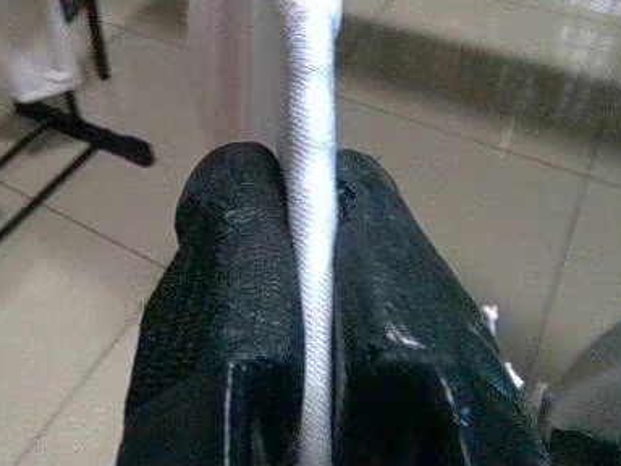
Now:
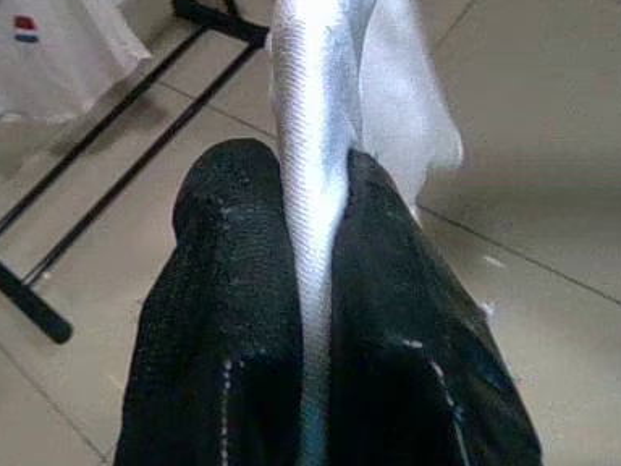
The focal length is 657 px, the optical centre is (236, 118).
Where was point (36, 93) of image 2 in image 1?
out of view
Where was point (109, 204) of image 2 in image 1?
out of view
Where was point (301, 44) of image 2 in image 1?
moved
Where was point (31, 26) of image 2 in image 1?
out of view
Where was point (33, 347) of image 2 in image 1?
out of view
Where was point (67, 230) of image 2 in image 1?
out of view
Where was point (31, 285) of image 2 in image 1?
out of view
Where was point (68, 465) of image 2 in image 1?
out of view
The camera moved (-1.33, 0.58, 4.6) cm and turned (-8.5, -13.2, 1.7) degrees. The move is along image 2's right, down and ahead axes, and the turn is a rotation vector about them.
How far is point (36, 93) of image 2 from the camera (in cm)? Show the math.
Match in image 1: out of view, so can't triangulate
Depth ≈ 101.0 cm
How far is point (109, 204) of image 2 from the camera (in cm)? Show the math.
Match in image 1: out of view, so can't triangulate
Depth ≈ 114.1 cm
